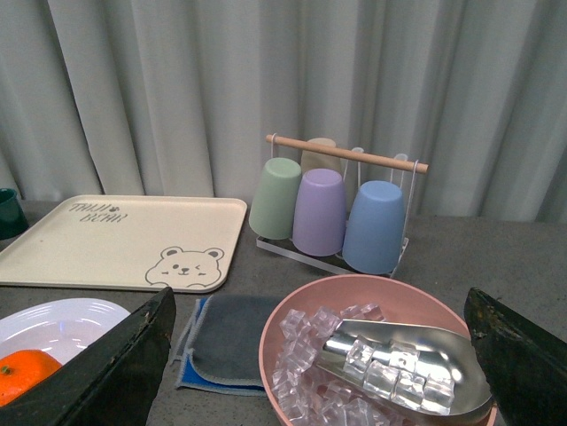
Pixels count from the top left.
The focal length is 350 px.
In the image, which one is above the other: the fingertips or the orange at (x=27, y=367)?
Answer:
The fingertips.
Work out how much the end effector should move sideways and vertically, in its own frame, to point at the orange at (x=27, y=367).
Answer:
Left by 25.8 cm, down by 22.6 cm.
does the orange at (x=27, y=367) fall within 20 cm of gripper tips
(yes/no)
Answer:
No.
